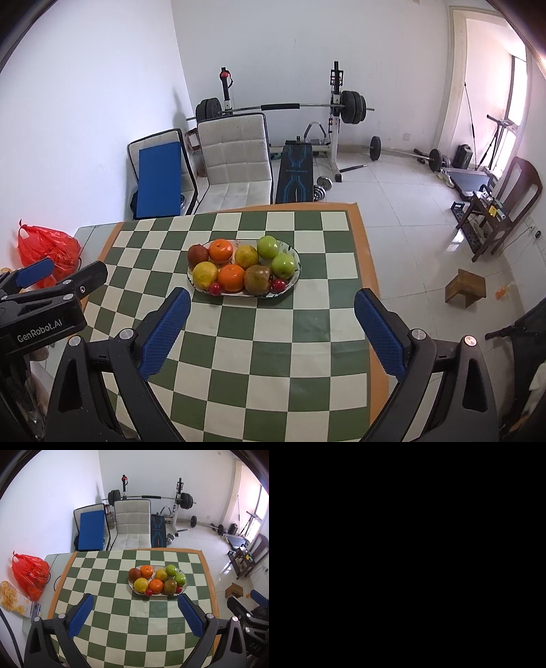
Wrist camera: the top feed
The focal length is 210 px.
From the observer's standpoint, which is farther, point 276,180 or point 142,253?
point 276,180

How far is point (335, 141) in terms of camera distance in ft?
6.09

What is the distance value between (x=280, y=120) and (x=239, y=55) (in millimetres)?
827

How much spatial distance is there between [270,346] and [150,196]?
105.9 cm

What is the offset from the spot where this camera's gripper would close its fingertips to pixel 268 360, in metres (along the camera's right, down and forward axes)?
(-0.008, 0.222, 0.227)

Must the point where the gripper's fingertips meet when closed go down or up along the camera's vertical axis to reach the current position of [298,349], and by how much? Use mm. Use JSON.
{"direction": "down", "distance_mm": 201}

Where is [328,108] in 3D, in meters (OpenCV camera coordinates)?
(0.579, -1.233, 1.812)

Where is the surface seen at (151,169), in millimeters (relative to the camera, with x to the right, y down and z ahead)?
(-697, -355, 1042)

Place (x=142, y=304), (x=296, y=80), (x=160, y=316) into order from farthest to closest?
1. (x=296, y=80)
2. (x=142, y=304)
3. (x=160, y=316)

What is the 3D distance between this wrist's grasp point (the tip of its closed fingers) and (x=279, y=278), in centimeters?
31.9

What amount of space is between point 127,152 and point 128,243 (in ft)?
2.73

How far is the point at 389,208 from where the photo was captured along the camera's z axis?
157.9 centimetres

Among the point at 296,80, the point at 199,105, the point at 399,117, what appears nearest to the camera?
the point at 199,105

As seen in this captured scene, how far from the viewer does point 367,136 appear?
6.739ft

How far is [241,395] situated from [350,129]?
7.940ft

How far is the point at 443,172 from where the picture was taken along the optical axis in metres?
1.78

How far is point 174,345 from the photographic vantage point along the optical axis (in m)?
0.38

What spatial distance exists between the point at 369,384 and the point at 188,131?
2298 mm

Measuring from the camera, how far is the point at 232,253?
0.50m

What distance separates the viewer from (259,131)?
1036 mm

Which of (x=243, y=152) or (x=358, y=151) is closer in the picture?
(x=243, y=152)

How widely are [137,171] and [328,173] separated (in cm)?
167.6

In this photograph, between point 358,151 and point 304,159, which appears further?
point 358,151

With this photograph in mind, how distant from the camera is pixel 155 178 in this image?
3.441 ft

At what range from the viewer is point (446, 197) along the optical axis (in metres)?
1.62

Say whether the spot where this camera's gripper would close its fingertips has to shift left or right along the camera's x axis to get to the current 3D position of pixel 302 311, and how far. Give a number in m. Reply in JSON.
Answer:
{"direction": "right", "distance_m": 0.065}

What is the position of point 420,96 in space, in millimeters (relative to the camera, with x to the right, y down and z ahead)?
(1641, -1483, 1519)
